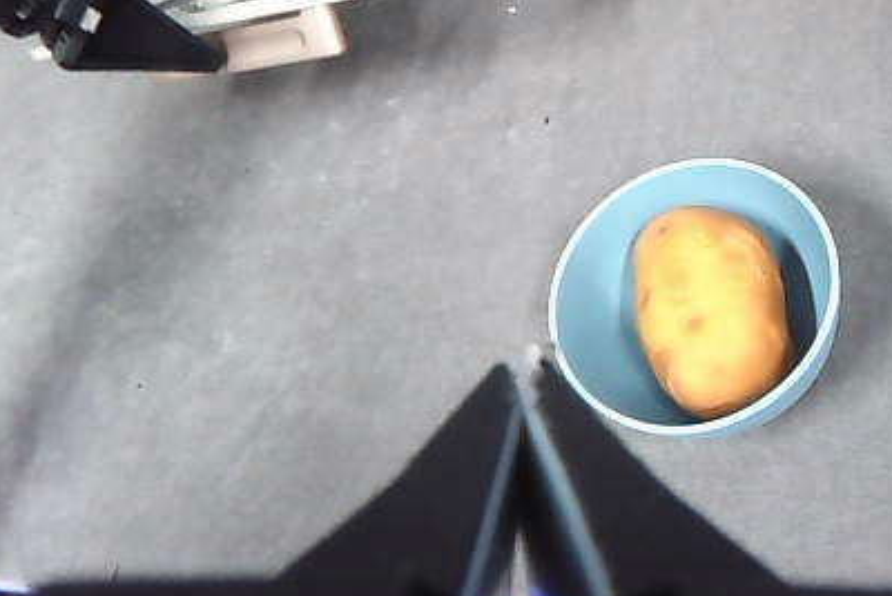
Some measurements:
Q1. How long is the potato? Report lengths in centimetres. Digits only.
A1. 8.3

Q2. Can I get the width of the potato? Report lengths in centimetres. Digits only.
A2. 5.7

Q3. what is distance of the blue bowl to the camera
Report lengths in centimetres. Digits only.
A3. 43.0

Q4. Quick one: depth of the potato? Report lengths in centimetres. Digits only.
A4. 38.7

